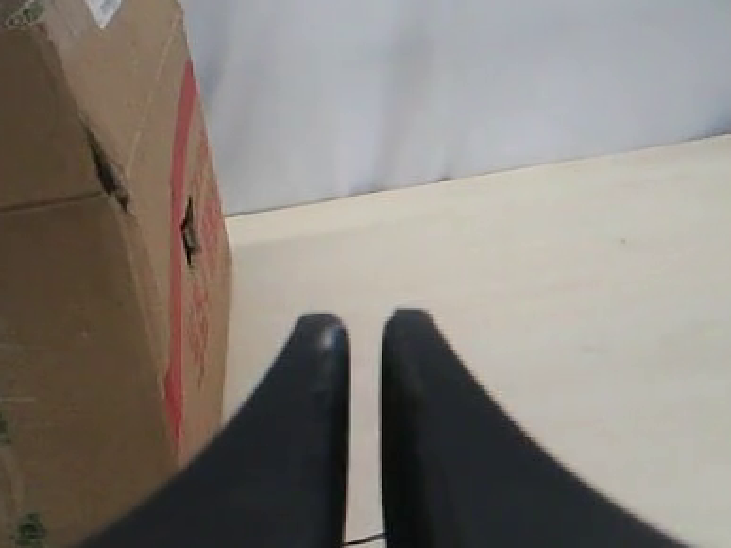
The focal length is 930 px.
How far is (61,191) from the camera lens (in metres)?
0.310

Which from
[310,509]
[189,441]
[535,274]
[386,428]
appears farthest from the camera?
[535,274]

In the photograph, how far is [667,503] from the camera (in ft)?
1.349

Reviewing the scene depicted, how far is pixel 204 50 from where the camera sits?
2.057 feet

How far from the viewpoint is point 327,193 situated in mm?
703

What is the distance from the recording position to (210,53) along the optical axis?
2.064 feet

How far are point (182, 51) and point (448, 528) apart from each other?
1.590ft

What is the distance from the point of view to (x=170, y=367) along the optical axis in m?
0.375

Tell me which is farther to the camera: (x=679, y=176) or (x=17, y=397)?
(x=679, y=176)

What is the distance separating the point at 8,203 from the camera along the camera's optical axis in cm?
30.8

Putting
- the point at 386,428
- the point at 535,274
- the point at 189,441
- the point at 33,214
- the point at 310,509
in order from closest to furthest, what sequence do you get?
the point at 310,509 → the point at 386,428 → the point at 33,214 → the point at 189,441 → the point at 535,274

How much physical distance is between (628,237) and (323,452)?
0.548 metres

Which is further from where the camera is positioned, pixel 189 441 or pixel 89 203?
pixel 189 441

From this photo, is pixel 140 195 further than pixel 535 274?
No

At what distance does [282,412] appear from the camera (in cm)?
9.0

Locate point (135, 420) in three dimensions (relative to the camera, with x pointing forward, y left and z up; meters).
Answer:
(0.363, 0.088, -0.055)

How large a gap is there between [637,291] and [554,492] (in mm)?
491

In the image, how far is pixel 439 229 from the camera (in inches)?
25.23

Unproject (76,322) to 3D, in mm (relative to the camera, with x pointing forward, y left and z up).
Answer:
(338, 104, -17)

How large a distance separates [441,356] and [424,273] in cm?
49.2

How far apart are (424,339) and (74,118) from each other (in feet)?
0.723

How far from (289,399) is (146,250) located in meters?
0.266

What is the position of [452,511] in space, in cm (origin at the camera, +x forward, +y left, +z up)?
(7.3, -0.6, -1.8)
